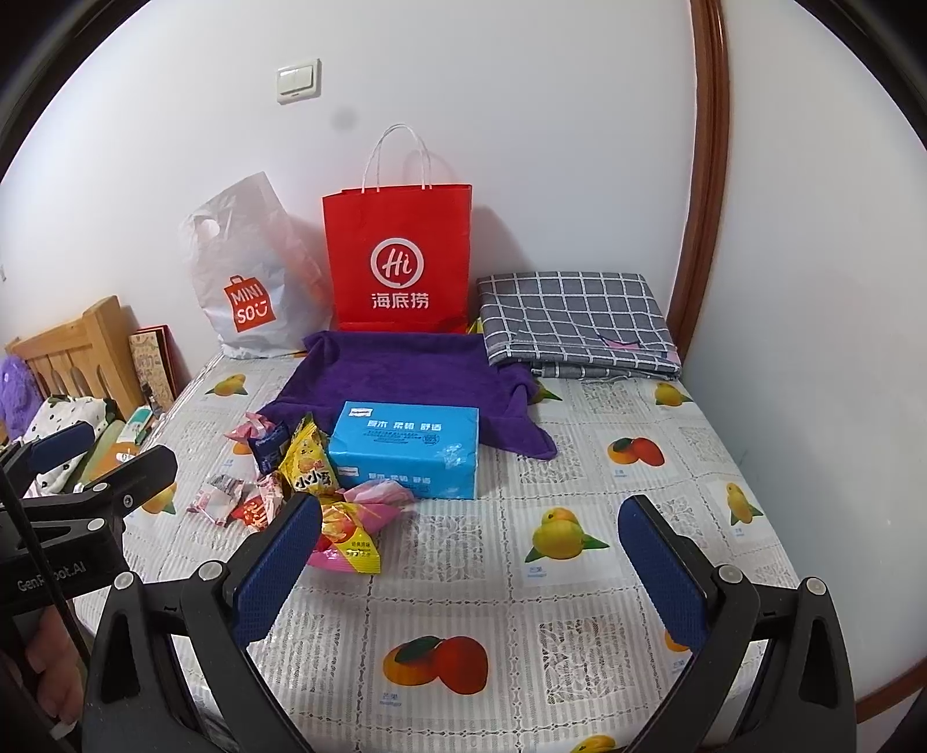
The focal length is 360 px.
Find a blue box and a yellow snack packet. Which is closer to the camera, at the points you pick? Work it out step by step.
Blue box: pixel (423, 448), depth ~ 34.5 cm
Yellow snack packet: pixel (307, 469), depth ~ 30.8 cm
Compare the depths: 30.8 < 34.5
Answer: yellow snack packet
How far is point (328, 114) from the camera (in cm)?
46.5
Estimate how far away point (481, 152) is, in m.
0.53
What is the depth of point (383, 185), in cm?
56.0
